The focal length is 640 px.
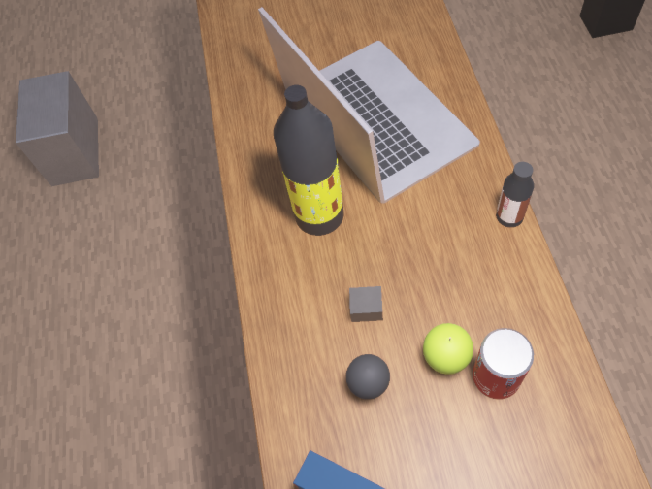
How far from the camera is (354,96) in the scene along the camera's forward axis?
1.255 m

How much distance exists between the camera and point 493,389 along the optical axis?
0.911m

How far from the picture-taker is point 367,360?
3.063 ft

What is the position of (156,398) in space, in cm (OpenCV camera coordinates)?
(-50.9, 46.5, 196.3)

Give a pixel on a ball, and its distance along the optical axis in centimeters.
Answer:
[368, 376], 92.0 centimeters

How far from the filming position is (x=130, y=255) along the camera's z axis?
2222 millimetres

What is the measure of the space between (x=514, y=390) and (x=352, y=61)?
73.6cm

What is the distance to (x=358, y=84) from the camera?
1.268m

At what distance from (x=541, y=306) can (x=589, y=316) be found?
1.055 m

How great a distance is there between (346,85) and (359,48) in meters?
0.118

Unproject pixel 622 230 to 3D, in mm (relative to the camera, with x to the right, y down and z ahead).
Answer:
(998, -47, 2083)

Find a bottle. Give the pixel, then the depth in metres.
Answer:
(309, 164), 0.941 metres

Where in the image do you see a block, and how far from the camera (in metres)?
(366, 304), 1.009 metres

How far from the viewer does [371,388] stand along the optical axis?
92.1 cm

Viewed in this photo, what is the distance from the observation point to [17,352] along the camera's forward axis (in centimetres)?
208.4

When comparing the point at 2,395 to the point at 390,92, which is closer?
the point at 390,92

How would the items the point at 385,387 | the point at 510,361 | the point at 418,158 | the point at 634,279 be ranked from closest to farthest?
the point at 510,361, the point at 385,387, the point at 418,158, the point at 634,279

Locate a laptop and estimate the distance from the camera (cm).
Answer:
(384,105), 123.6 cm

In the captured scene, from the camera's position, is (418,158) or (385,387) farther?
(418,158)

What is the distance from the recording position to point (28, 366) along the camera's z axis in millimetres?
2057

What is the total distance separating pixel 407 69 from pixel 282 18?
1.039ft
